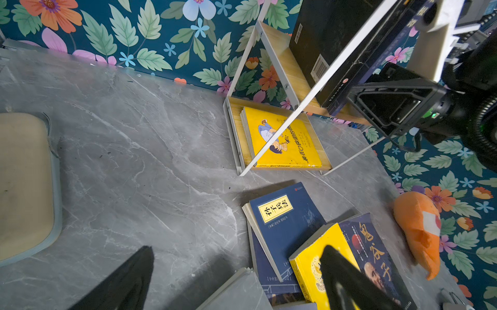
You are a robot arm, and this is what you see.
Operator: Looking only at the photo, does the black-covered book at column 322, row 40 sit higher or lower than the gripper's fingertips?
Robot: higher
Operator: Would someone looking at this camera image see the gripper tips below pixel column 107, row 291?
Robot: no
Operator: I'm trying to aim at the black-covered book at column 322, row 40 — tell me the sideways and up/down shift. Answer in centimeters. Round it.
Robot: 12 cm right, 12 cm up
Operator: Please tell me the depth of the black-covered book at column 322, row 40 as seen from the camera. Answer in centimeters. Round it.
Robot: 24 cm
